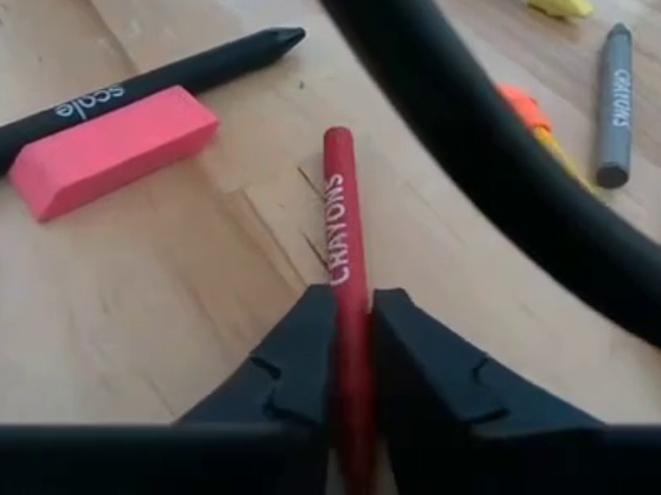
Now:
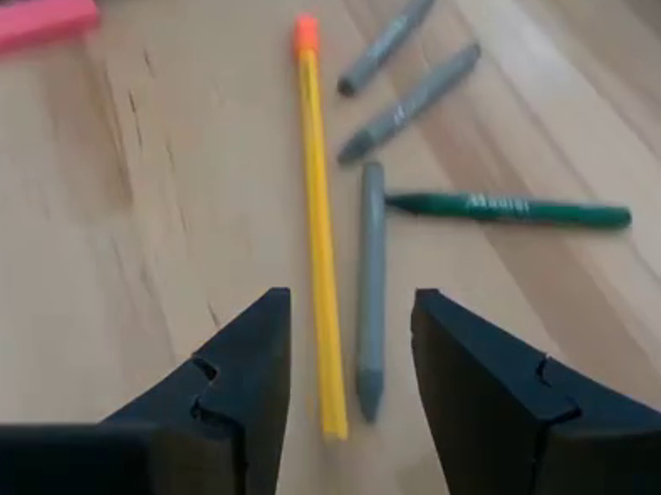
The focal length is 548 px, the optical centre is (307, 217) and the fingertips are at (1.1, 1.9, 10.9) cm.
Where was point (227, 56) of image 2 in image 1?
[414, 152]
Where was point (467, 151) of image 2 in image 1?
out of view
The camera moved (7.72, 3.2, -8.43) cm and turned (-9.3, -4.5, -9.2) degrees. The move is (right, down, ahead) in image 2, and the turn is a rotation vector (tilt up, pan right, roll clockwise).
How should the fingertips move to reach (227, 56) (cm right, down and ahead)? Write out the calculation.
In image 1: (414, 152)
Lens distortion: small
With the camera's turn undone = (414, 152) rotated by (9.3, 4.5, 9.2) degrees = (480, 80)
Parallax in x = 480 − 227 = 253 px
Pixels from centre = 480 − 307 = 173 px
Depth = (focal length × move right − pixels from centre × move ahead) / parallax = (548 × 7.72 − 173 × (-8.43)) / 253 = (4230.56 − (-1458.39)) / 253 = 5688.95 / 253 = 22.5 cm
Right of the camera = (x − centre x) × depth / focal length = (227 − 307) × 22.5 / 548 = -3.3 cm
Down from the camera = (y − centre y) × depth / focal length = (56 − 217) × 22.5 / 548 = -6.6 cm
From the fingertips = (right, down, depth) − fingertips = (-3.3, -6.6, 22.5) − (1.1, 1.9, 10.9) = (-4.4, -8.5, 11.6) cm
Between the fingers? no
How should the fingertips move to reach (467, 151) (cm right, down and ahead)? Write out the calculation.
In image 1: out of view, so can't triangulate
Depth ≈ 21.0 cm
Right of the camera = (x − centre x) × depth / focal length = (467 − 307) × 21.0 / 548 = 6.1 cm
Down from the camera = (y − centre y) × depth / focal length = (151 − 217) × 21.0 / 548 = -2.5 cm
From the fingertips = (right, down, depth) − fingertips = (6.1, -2.5, 21.0) − (1.1, 1.9, 10.9) = (5.0, -4.4, 10.1) cm
Between the fingers? no
